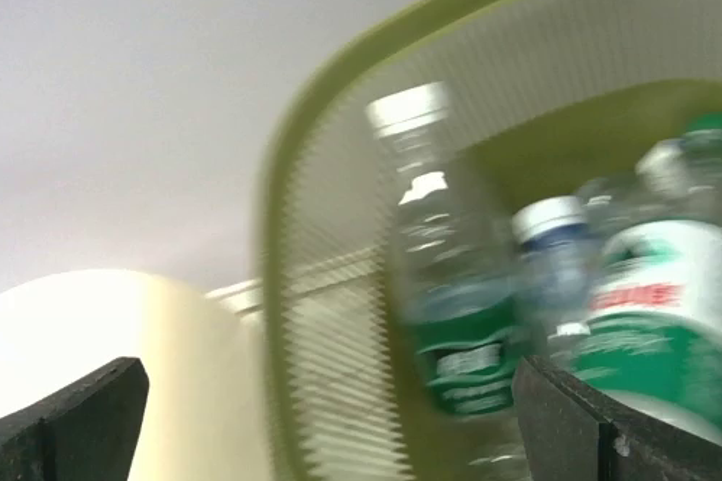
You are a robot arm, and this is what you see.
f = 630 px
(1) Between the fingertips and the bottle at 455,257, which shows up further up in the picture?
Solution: The bottle at 455,257
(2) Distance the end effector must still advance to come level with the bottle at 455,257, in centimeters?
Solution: 13.0 cm
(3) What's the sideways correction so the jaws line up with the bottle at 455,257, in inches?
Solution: Right 2.3 in
